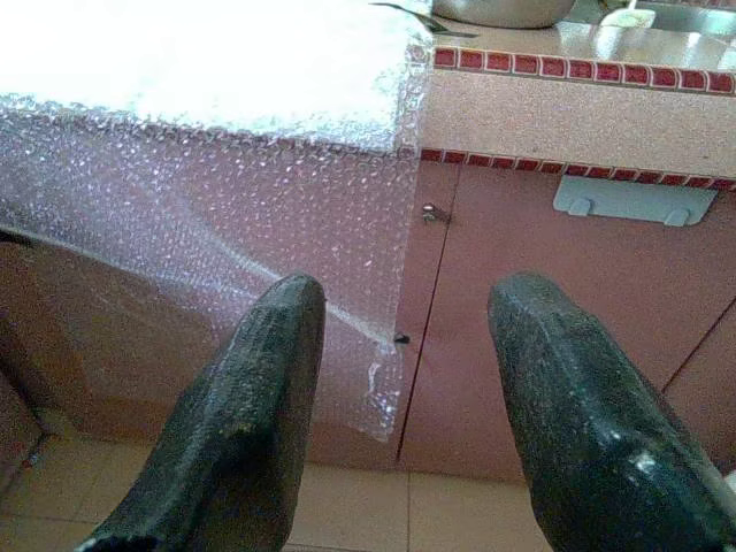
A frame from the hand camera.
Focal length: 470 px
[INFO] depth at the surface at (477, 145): 14 in.
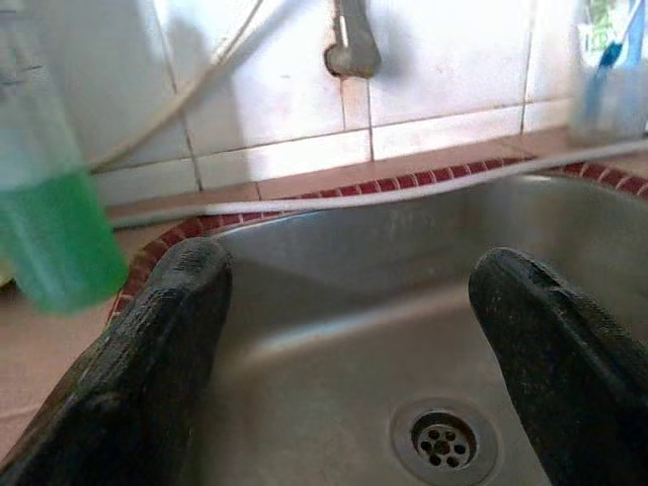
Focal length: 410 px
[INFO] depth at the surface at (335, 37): 14 in.
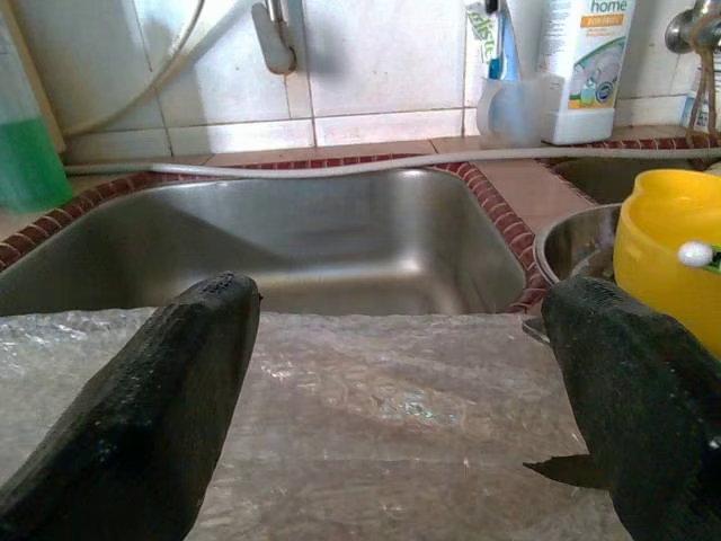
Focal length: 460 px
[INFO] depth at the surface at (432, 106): 22 in.
